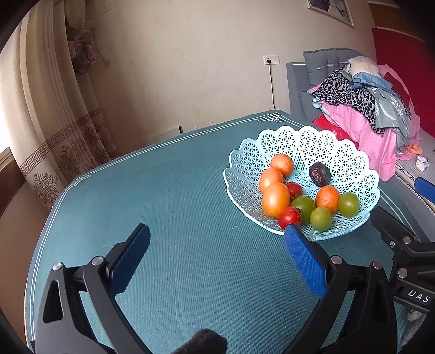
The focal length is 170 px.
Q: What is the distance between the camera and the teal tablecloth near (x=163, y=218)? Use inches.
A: about 9.9 inches
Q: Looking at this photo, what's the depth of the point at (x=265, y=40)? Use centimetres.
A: about 108.9 centimetres
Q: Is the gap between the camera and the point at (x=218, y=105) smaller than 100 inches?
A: yes
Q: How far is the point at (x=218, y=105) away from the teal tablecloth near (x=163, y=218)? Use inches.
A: about 51.9 inches
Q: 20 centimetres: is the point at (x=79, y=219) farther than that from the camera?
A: yes
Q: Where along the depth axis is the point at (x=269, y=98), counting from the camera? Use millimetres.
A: about 1443 millimetres
